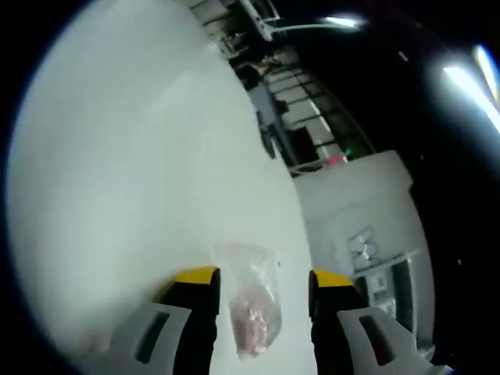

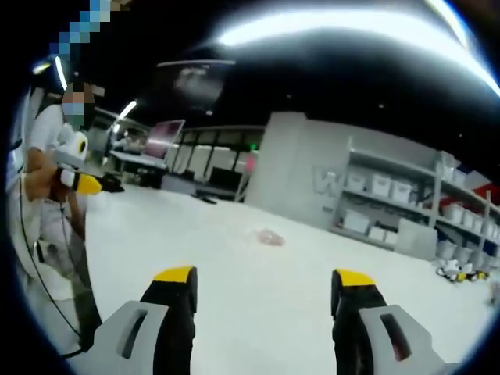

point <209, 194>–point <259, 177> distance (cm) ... 107.3
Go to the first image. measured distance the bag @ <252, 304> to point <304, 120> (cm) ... 448.2
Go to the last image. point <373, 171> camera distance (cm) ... 229.9
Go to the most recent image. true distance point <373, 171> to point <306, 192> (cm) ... 127.4
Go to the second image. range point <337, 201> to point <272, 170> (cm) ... 146.2
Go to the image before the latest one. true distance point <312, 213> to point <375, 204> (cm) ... 105.6
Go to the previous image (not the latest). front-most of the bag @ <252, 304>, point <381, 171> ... bag @ <252, 304>
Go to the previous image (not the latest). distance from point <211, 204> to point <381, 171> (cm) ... 299.9
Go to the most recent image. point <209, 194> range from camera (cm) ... 261.4
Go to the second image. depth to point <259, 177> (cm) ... 322.2
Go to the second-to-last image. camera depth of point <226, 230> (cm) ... 16.2
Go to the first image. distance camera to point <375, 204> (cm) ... 216.0
